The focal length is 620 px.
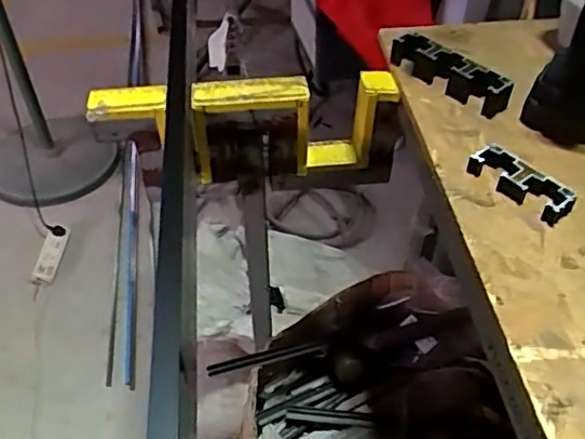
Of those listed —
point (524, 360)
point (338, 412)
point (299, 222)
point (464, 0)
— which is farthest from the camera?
point (299, 222)

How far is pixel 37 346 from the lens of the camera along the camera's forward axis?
1.528 meters

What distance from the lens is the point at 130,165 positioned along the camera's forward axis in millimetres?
2040

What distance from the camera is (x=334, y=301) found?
1047mm

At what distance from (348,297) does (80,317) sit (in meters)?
0.838

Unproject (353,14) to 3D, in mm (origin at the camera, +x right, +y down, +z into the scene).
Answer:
(131, -438, 1329)

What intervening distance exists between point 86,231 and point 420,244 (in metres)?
1.072

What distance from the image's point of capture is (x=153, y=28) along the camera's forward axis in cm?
279.1

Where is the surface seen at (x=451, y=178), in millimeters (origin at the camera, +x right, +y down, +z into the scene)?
(143, -36, 557)

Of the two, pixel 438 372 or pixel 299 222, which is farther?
pixel 299 222

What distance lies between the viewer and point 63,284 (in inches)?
65.14

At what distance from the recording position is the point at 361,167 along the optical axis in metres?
0.746

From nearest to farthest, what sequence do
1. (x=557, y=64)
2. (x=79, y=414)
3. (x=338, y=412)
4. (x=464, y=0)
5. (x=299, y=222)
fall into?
(x=557, y=64)
(x=338, y=412)
(x=464, y=0)
(x=79, y=414)
(x=299, y=222)

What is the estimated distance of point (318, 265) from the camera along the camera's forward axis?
1.372 metres

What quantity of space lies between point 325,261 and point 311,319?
364 millimetres

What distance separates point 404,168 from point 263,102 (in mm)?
1305

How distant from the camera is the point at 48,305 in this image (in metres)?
1.617

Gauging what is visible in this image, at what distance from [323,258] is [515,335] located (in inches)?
37.28

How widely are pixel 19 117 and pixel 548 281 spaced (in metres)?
1.916

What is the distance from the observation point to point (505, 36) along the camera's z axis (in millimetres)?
734

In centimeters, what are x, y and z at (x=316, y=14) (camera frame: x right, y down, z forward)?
(6.7, -56.8, 172.3)

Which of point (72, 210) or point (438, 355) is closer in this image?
point (438, 355)

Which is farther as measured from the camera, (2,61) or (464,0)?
(2,61)
